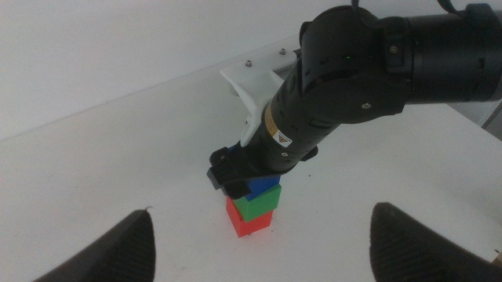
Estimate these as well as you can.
**tool tip to the green cube, distance please
Report lengths in mm. Return JSON.**
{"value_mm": 337}

